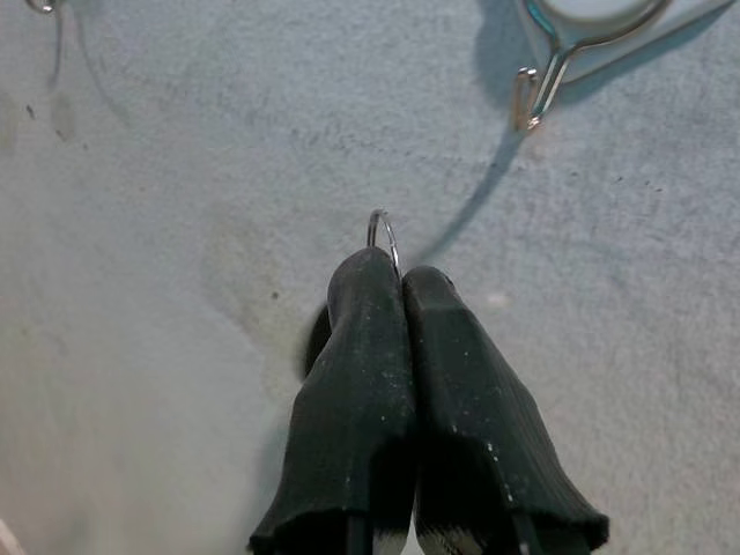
<question>What distance is there between the point at <717, 312> and the point at <102, 235>, in inches? A rough figure will do.</question>
<answer>12 inches</answer>
<question>I'm checking: the point at <585, 261> further than 9 inches from the camera? Yes or no?</question>
<answer>No</answer>
<question>distance from camera to the point at <667, 75>, in inches? A rough figure will do.</question>
<answer>4 inches</answer>
<question>If I'm looking through this camera, how far away is the point at <261, 281>, in inches? A rough figure will do.</question>
<answer>8 inches</answer>
<question>At what distance from the camera does the point at <637, 204> appear, in inches? A rough figure will do.</question>
<answer>5 inches</answer>
<question>Which is farther away in this picture, the point at <102, 235> or the point at <717, 312>?</question>
<answer>The point at <102, 235></answer>
<question>the depth at the point at <406, 330>, in inches? A rough figure will do.</question>
<answer>3 inches</answer>
<question>Distance, the point at <261, 281> to the point at <667, 75>, in inches? A rough figure will do.</question>
<answer>6 inches</answer>
